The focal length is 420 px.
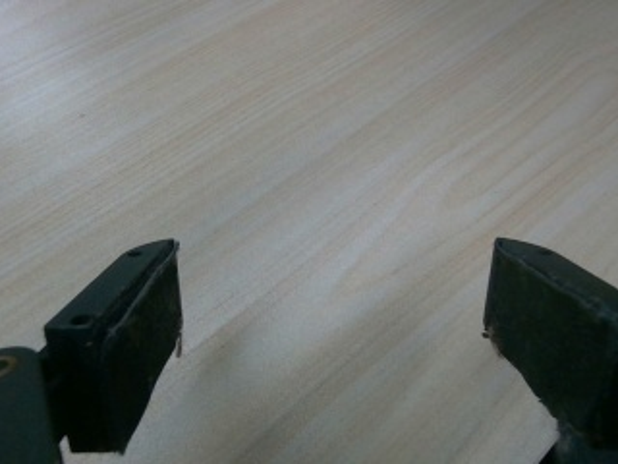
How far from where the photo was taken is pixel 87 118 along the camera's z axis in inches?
6.23

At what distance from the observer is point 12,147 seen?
15.1 cm

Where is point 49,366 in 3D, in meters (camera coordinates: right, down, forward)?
(-0.040, 0.021, 0.063)

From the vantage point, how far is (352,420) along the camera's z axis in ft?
0.362

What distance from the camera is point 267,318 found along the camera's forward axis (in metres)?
0.123

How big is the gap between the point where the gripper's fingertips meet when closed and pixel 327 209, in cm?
3.2

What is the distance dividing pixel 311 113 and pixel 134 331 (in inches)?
4.54

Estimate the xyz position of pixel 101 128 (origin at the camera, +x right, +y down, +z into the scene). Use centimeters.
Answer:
(-7.8, -3.9, 15.6)

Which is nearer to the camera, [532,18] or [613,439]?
[613,439]

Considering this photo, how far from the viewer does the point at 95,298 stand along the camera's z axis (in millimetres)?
69

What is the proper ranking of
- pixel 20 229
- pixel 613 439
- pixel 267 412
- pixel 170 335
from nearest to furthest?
pixel 613 439
pixel 170 335
pixel 267 412
pixel 20 229

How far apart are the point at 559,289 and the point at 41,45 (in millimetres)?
211

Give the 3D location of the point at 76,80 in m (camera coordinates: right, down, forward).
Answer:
(-0.095, -0.062, 0.168)

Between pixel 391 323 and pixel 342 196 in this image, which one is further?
pixel 342 196

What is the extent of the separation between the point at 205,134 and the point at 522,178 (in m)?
0.116

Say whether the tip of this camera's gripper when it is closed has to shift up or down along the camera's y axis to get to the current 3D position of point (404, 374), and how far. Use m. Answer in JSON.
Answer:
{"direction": "down", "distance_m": 0.032}

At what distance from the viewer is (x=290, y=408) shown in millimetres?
111

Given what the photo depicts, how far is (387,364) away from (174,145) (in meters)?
0.105

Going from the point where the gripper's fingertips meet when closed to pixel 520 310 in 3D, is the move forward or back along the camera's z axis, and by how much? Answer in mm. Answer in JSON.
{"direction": "back", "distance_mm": 29}

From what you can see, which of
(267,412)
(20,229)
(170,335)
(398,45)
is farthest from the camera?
(398,45)

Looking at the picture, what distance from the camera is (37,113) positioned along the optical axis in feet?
0.522

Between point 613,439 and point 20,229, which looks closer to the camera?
point 613,439

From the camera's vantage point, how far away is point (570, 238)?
5.45 inches

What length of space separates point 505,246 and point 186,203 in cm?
9.8

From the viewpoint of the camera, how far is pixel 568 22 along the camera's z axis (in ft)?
0.632

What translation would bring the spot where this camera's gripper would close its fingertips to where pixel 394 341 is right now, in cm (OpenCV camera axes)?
(1.7, 2.4, 0.7)

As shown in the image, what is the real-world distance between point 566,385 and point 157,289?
0.248ft
